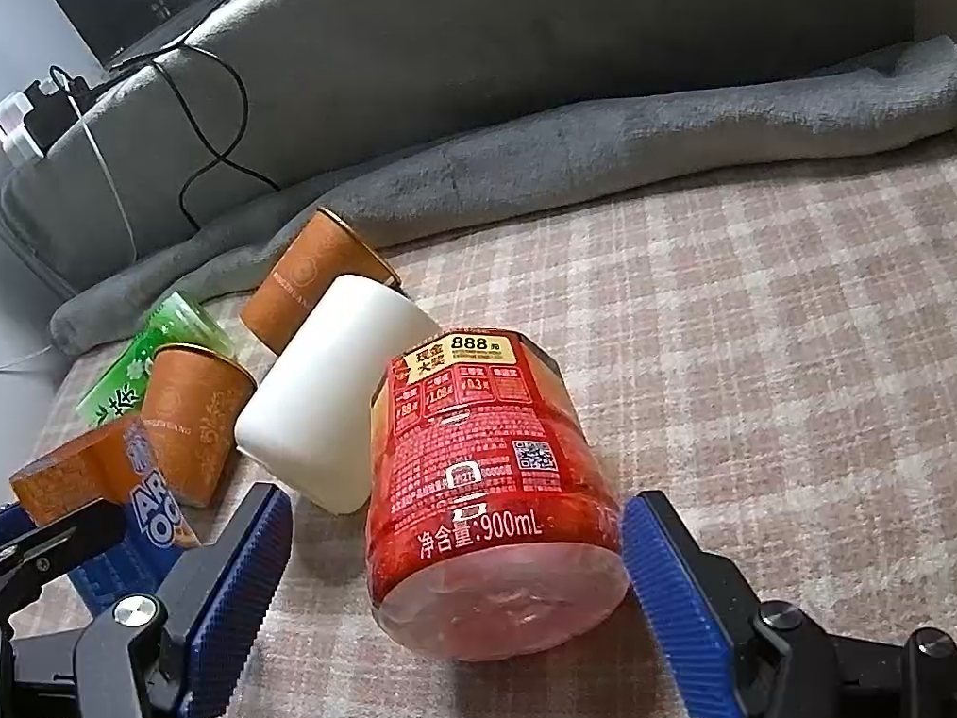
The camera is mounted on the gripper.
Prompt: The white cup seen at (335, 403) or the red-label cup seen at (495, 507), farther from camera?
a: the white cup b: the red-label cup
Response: a

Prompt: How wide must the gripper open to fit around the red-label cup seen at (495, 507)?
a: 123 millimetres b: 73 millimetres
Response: b

